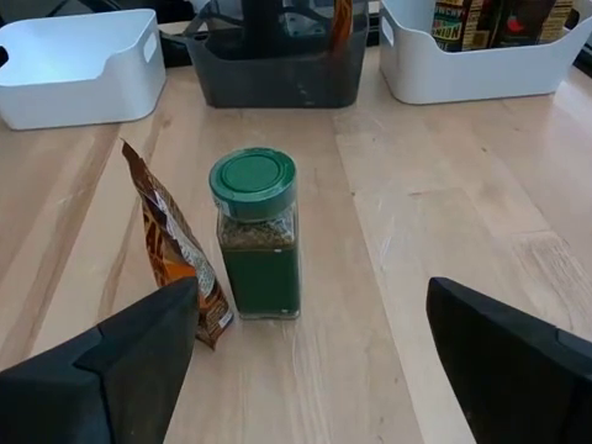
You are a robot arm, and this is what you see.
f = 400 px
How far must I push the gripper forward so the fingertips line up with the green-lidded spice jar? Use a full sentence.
The approach depth from the fingertips to the green-lidded spice jar is about 9.6 centimetres.
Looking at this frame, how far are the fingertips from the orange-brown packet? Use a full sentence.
The orange-brown packet is located 9.9 centimetres from the end effector's fingertips.
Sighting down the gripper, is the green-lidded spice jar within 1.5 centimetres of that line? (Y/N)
N
